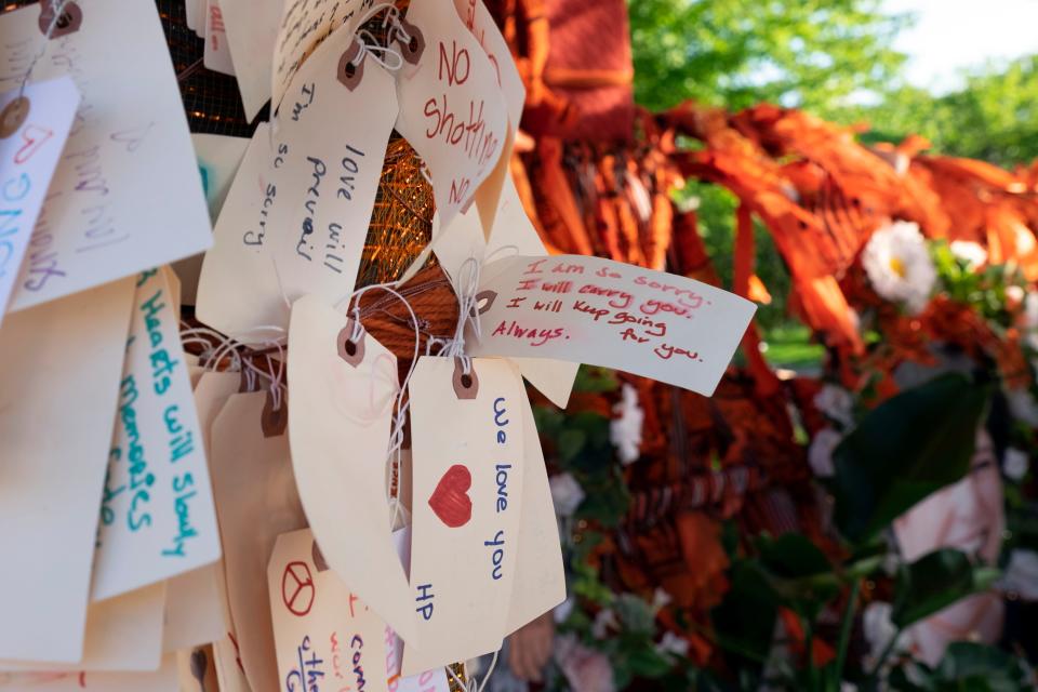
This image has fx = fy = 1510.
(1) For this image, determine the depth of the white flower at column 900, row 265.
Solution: 107.7 cm
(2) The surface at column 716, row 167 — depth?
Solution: 96.5 cm
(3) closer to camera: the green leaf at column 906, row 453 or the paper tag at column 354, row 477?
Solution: the paper tag
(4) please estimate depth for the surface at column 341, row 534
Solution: 43.7 cm
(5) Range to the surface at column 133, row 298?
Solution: 43.1 cm
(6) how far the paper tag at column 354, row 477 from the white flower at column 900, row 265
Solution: 71.2 cm
